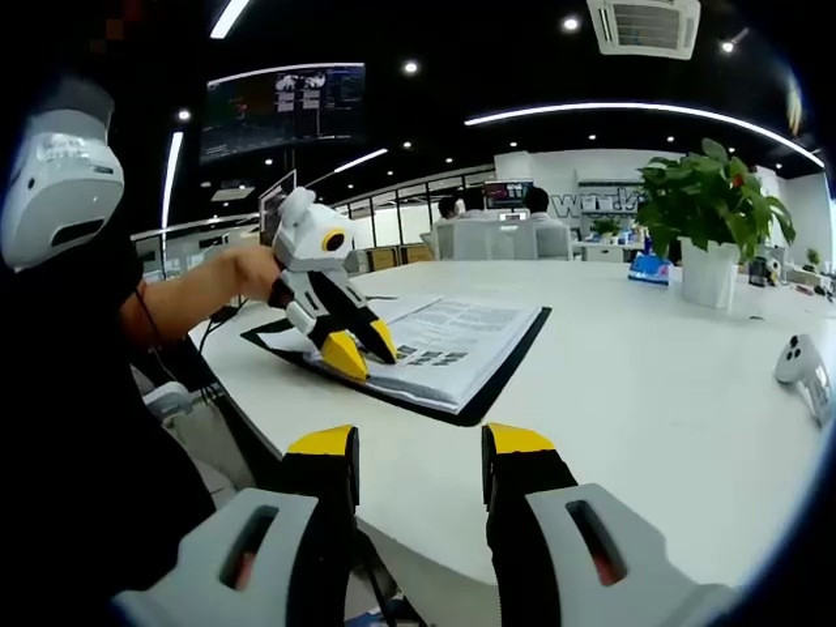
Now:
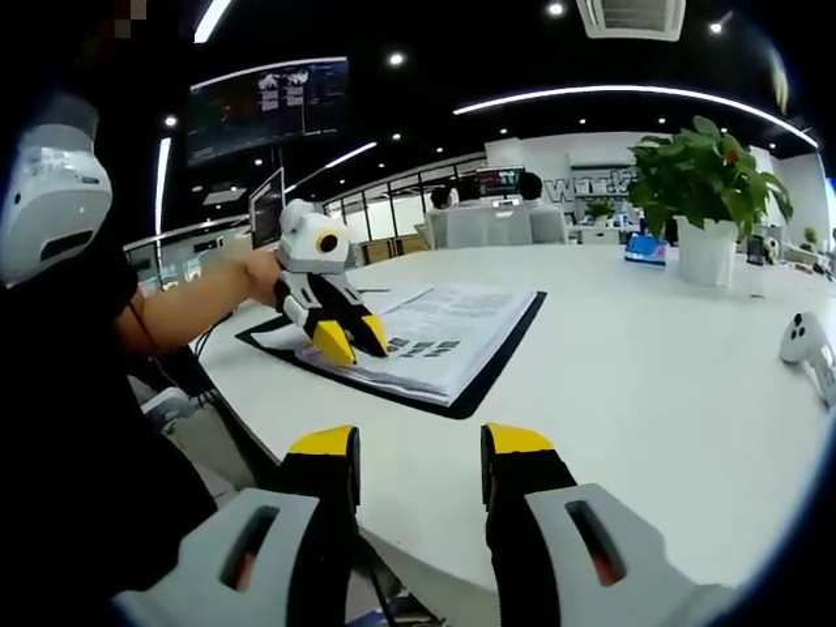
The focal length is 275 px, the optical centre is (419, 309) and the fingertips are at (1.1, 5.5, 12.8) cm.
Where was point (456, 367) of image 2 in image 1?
[464, 377]
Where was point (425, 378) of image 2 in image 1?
[433, 385]
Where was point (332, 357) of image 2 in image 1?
[342, 366]
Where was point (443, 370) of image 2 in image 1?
[451, 379]
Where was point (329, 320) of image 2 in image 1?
[340, 331]
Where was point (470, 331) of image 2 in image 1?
[478, 343]
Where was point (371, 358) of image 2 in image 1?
[380, 365]
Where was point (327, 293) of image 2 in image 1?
[331, 295]
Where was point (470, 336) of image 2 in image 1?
[478, 348]
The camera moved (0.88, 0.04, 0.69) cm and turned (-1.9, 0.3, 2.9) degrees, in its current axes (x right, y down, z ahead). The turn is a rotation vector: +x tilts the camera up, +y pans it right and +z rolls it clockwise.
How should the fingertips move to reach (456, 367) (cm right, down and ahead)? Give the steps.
In image 1: (464, 377)
Lens distortion: small
With the camera's turn undone = (464, 377) rotated by (1.9, -0.3, -2.9) degrees = (465, 365)
Shift in x = 465 - 456 = 9 px, too small to triangulate
Depth ≈ 22.5 cm
Right of the camera ≈ 3.1 cm
Down from the camera ≈ 4.9 cm
Offset = (right, down, depth) - fingertips = (3.1, 4.9, 22.5) - (1.1, 5.5, 12.8) = (2.0, -0.6, 9.7) cm
Between the fingers? no
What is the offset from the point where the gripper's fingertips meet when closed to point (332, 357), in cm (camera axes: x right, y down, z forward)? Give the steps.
In image 1: (342, 366)
Lens distortion: too large to triangulate
Depth ≈ 24.5 cm
Right of the camera ≈ -8.1 cm
Down from the camera ≈ 4.4 cm
Offset = (right, down, depth) - fingertips = (-8.1, 4.4, 24.5) - (1.1, 5.5, 12.8) = (-9.2, -1.1, 11.7) cm
Between the fingers? no
